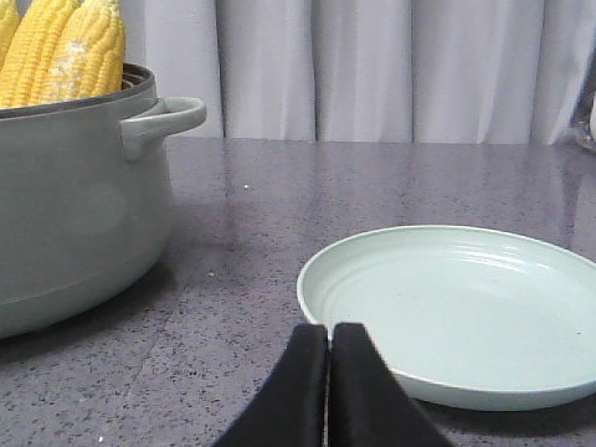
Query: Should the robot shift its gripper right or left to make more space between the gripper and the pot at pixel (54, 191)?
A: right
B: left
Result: A
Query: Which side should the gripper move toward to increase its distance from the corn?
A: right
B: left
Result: A
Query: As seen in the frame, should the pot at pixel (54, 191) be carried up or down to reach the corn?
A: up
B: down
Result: A
